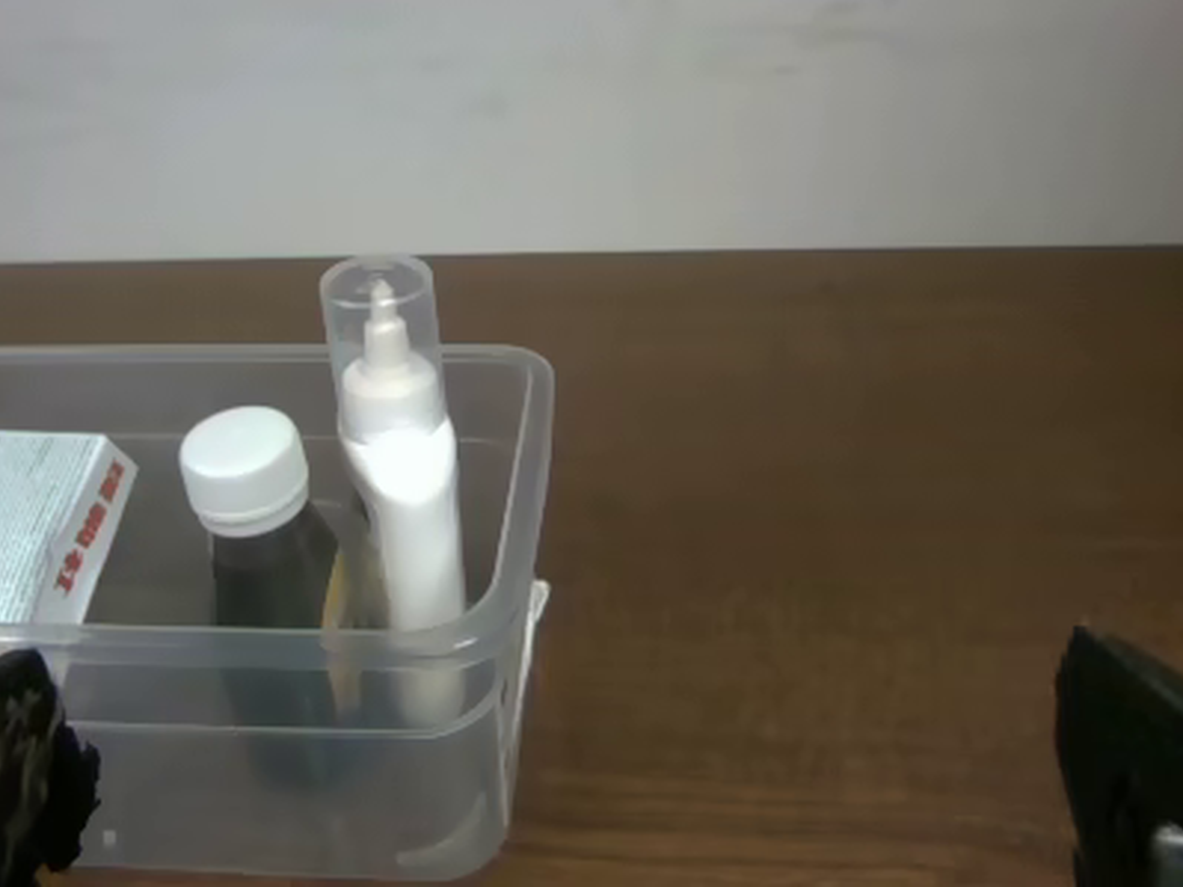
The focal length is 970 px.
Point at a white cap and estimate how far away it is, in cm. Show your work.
Position in the image: (241, 452)
Opposite edges: (229, 410), (260, 533)
Apparent span = √((260 - 229)² + (533 - 410)²) = 127 px
True span ≈ 3.4 cm
Distance = focal length × true span / apparent span = 970 × 3.4 / 127 = 26.0 cm
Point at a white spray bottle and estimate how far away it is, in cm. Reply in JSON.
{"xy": [380, 289], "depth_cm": 25.9}
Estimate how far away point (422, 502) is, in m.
0.260
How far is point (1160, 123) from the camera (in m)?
0.563
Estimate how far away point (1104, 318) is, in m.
0.511
